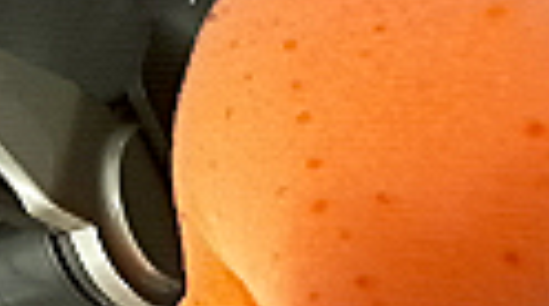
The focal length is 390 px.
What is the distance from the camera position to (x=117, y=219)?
7.81 inches

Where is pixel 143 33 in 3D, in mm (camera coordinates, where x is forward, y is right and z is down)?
(271, -92, -84)

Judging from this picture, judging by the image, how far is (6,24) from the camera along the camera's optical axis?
0.313m

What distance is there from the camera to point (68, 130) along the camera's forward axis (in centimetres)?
19.5

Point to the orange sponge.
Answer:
(405, 153)

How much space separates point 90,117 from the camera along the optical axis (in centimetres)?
20.8

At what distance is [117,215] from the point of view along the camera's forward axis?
19.9 cm

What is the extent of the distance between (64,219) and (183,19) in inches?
5.45

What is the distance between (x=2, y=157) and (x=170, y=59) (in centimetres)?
11.2

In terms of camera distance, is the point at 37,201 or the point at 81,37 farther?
the point at 81,37

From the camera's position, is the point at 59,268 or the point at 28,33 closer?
the point at 59,268

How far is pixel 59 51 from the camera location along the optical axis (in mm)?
299

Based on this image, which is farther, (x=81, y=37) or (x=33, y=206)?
(x=81, y=37)

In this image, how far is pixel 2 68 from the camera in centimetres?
18.0

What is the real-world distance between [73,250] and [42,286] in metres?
0.031

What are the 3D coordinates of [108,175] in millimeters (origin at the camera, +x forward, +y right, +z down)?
(203, -89, 12)

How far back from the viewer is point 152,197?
8.62 inches

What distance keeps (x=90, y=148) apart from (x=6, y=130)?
40 millimetres
